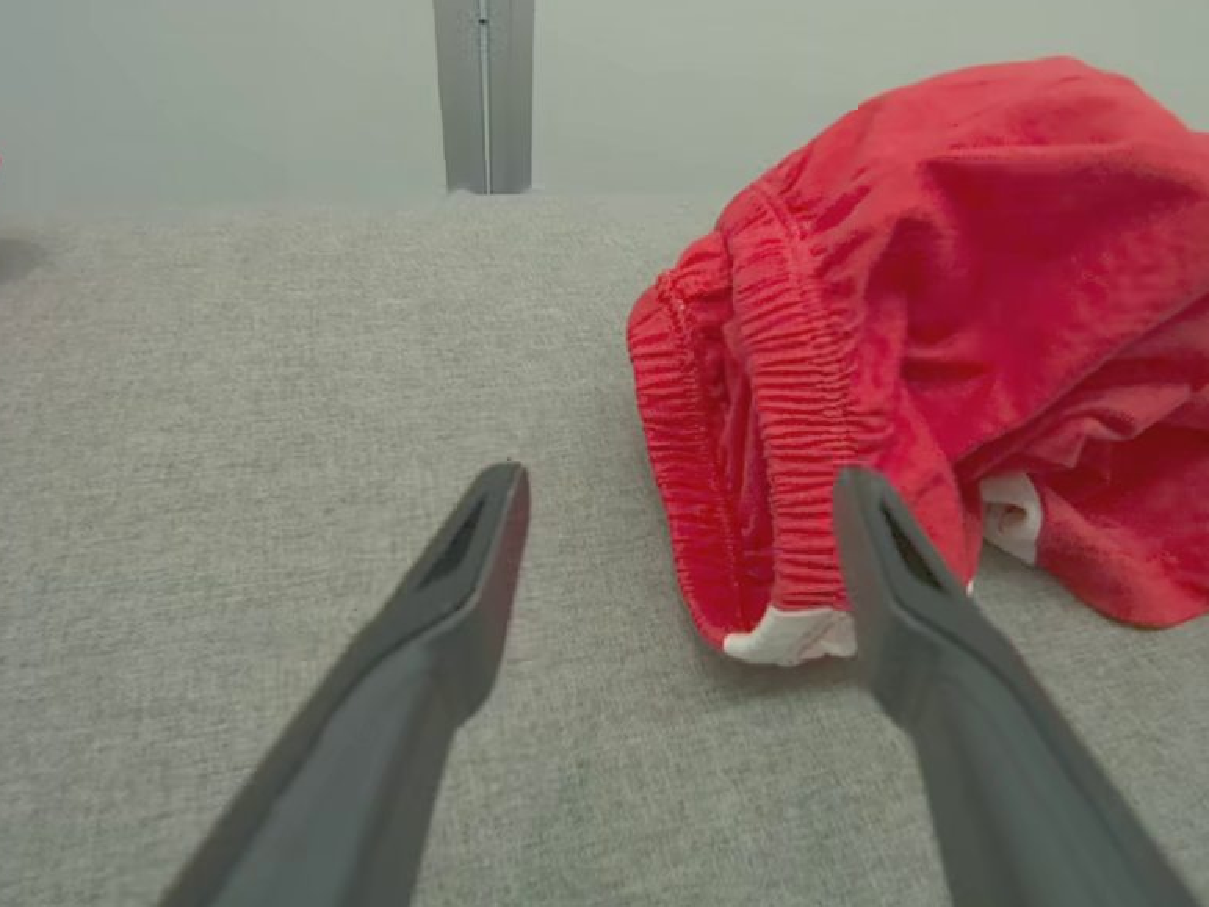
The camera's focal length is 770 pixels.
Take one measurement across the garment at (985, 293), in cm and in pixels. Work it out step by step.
Physical size: about 12.0 cm
Endpoints: (960, 71), (1015, 558)
Size in the image = sqrt((1015 - 960)^2 + (558 - 71)^2) = 490 px
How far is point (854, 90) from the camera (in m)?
0.699
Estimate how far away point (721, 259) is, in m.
0.192
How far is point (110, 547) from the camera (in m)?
0.175
